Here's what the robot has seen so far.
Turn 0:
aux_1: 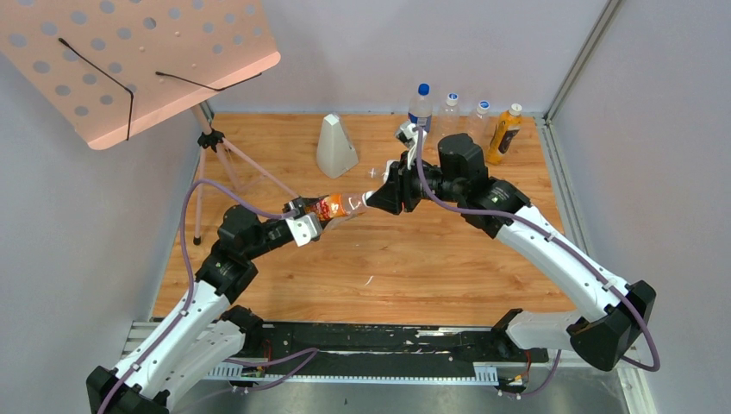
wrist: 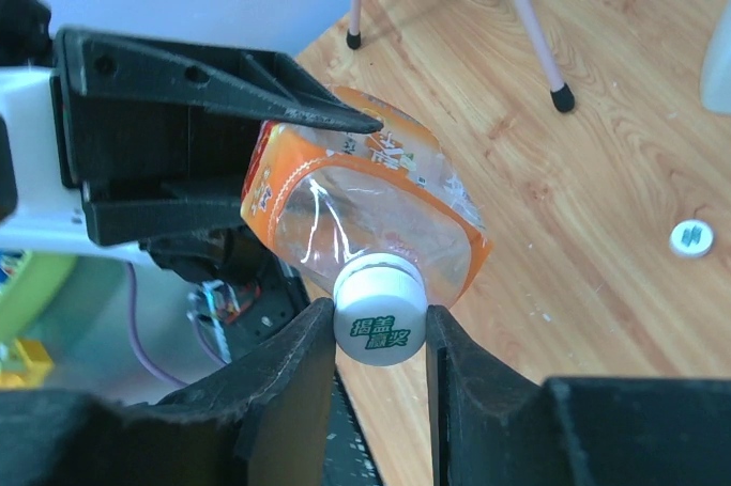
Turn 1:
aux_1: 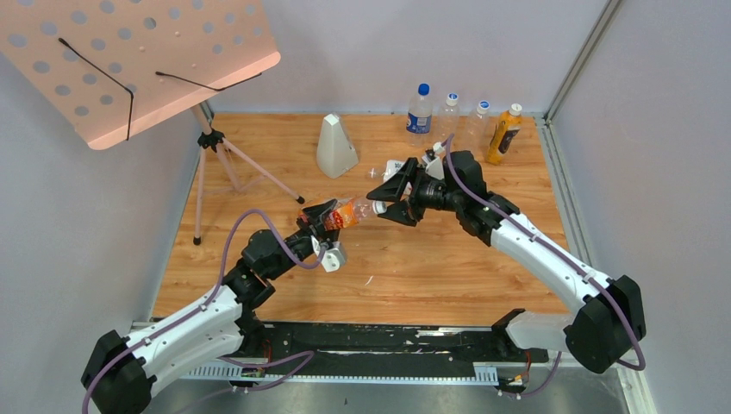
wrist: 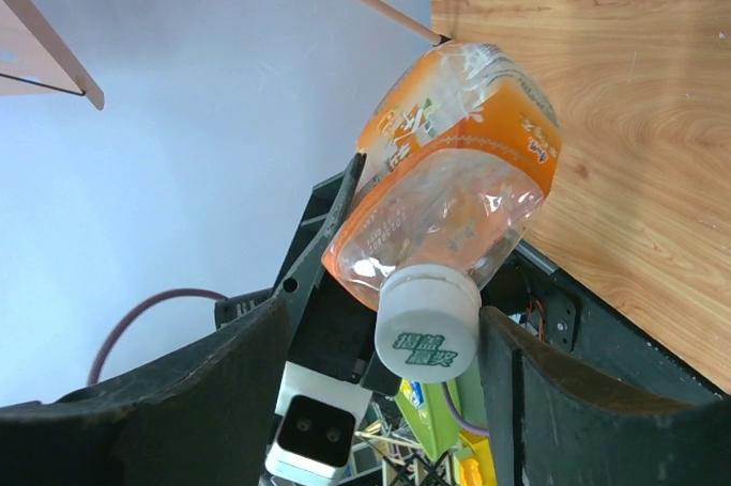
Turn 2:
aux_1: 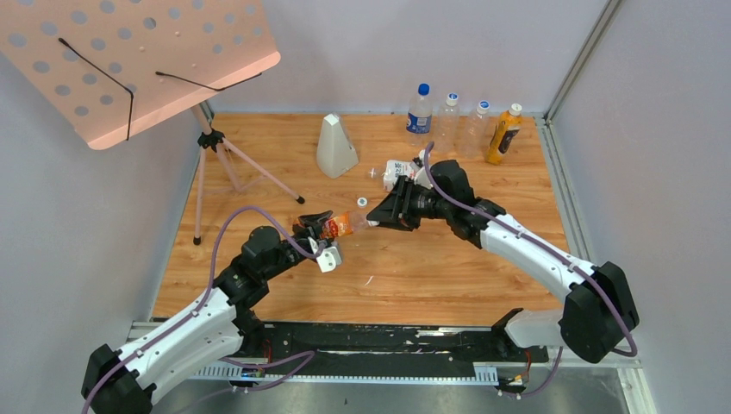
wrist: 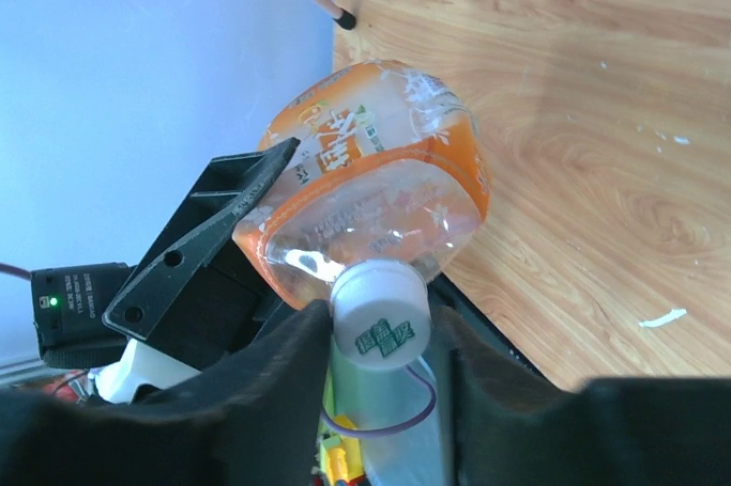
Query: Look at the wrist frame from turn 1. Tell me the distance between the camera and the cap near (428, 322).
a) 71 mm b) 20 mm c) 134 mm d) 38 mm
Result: c) 134 mm
